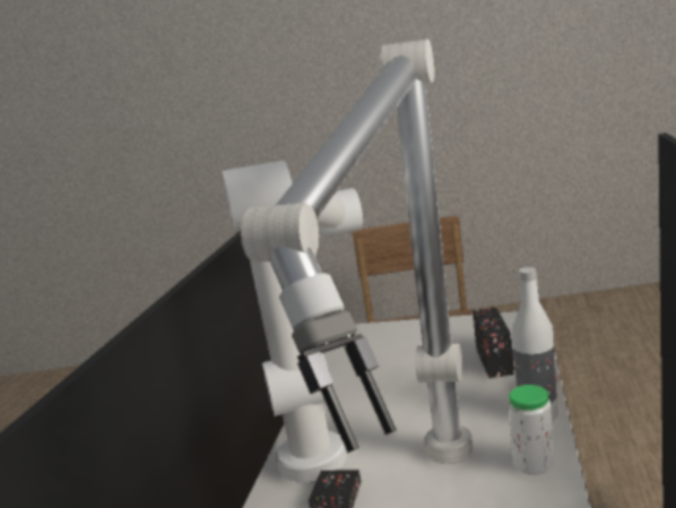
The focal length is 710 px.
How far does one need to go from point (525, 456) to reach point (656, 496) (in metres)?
1.370

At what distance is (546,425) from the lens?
3.758ft

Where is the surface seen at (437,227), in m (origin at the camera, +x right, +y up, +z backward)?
(0.166, 0.043, -1.169)

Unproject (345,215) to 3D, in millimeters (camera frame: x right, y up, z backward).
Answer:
(20, 86, -1594)

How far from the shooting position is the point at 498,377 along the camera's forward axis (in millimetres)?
1522

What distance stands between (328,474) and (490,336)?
18.86 inches

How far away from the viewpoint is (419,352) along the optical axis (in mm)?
1221

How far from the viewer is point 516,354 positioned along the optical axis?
1.302 metres

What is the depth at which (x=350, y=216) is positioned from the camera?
1.598m

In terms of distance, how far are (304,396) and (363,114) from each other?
0.515 metres

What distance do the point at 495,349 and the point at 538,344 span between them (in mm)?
241

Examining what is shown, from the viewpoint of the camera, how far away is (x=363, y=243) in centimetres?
275.8

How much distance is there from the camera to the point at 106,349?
1144 mm

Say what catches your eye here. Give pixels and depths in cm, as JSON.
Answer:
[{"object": "bottle", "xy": [534, 341], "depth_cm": 126.7}, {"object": "jar", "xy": [531, 429], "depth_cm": 114.2}, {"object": "box", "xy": [494, 343], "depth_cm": 150.0}]

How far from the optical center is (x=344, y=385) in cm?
161.1

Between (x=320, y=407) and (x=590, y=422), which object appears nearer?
(x=320, y=407)

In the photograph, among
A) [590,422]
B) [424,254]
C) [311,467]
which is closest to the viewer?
[424,254]
